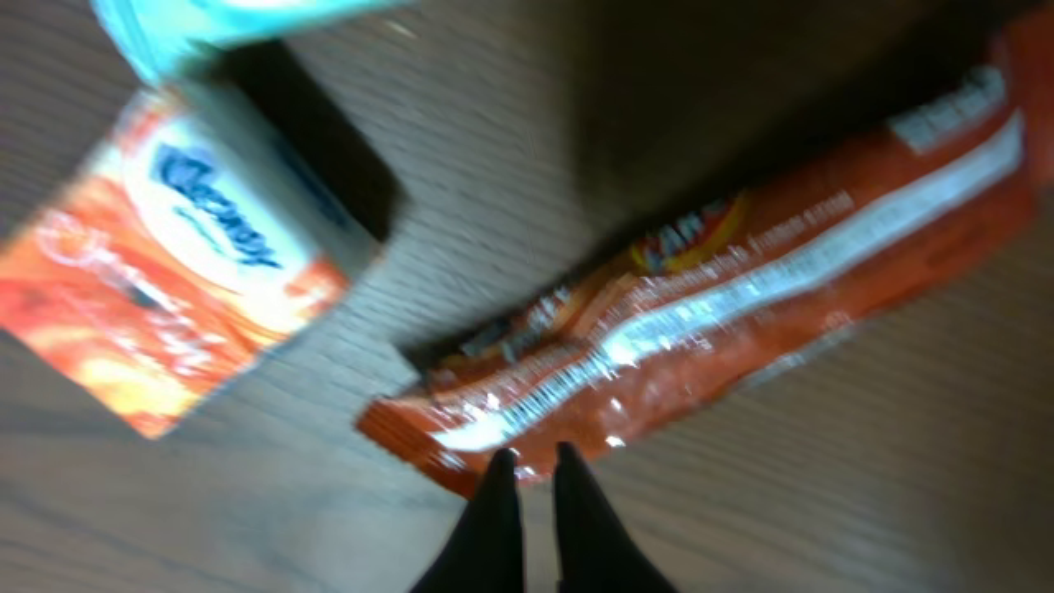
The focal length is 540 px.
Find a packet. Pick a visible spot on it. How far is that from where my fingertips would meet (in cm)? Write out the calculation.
Where the fingertips would meet: pixel (521, 490), depth ≈ 9.5 cm
Packet: pixel (799, 256), depth ≈ 11.7 cm
Forward = object depth - fingertip depth = 11.7 - 9.5 = 2.2 cm
Right of the fingertips ≈ 6.1 cm
Down from the fingertips ≈ -4.3 cm
Total distance = √(forward² + right² + down²) = √(2.2² + 6.1² + (-4.3)²) = 7.8 cm
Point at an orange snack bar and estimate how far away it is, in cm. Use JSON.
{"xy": [170, 270], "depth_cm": 11.0}
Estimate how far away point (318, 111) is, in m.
0.125
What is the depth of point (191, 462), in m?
0.171
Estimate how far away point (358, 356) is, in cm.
15.4
